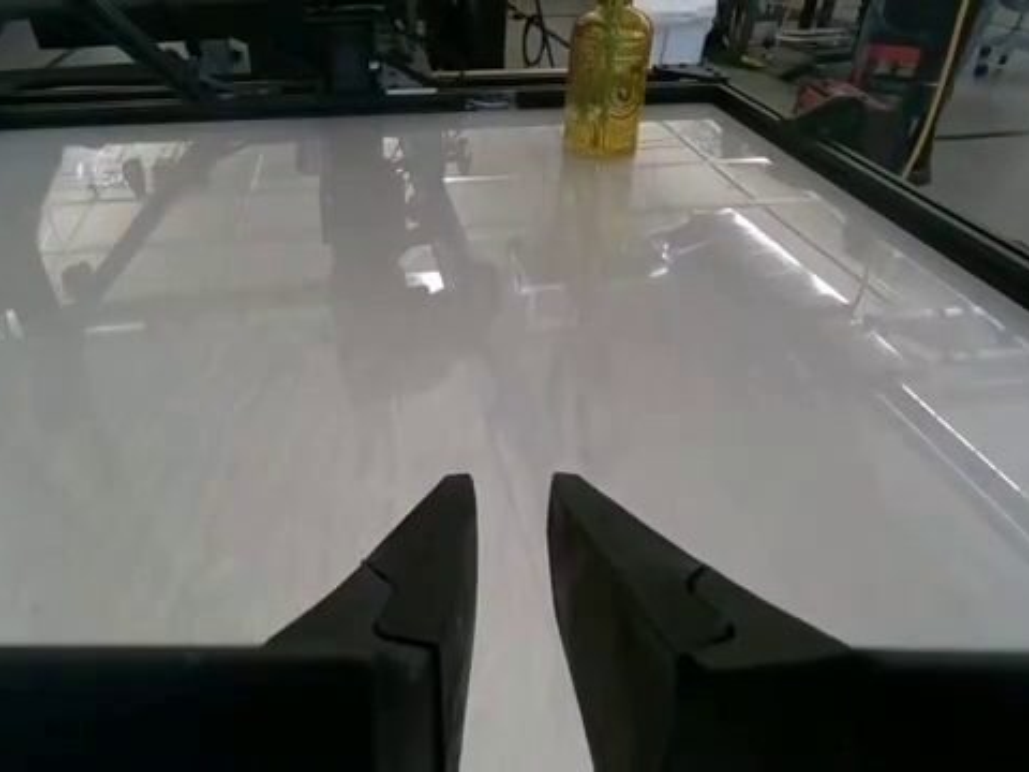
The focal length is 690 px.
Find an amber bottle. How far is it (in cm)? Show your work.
Location: (607, 82)
Edge pixels: (569, 72), (643, 83)
Apparent size = √((643 − 569)² + (83 − 72)²) = 75 px
Real size ≈ 5.9 cm
Distance = focal length × real size ÷ apparent size = 690 × 5.9 ÷ 75 = 54.3 cm
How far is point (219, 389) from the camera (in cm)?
30.8
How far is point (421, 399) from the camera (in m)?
0.303
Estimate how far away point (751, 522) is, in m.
0.248
